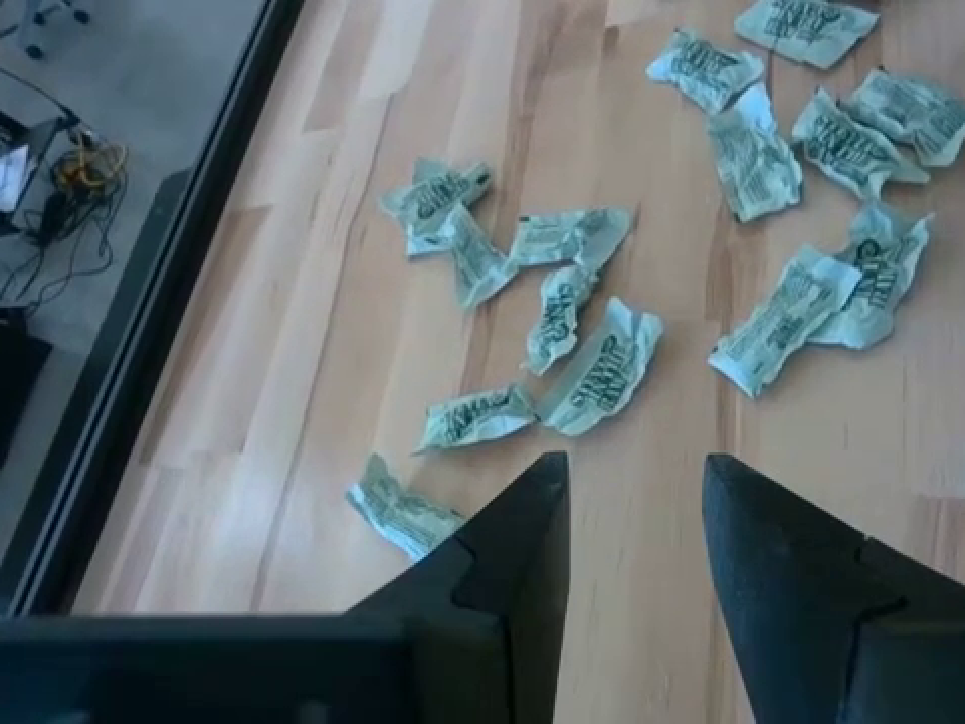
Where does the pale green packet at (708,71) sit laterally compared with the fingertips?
Right 4.7 cm

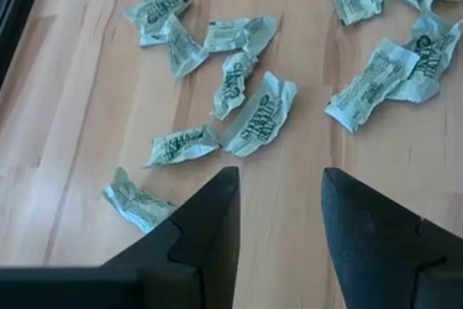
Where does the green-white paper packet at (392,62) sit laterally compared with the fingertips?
Right 7.2 cm

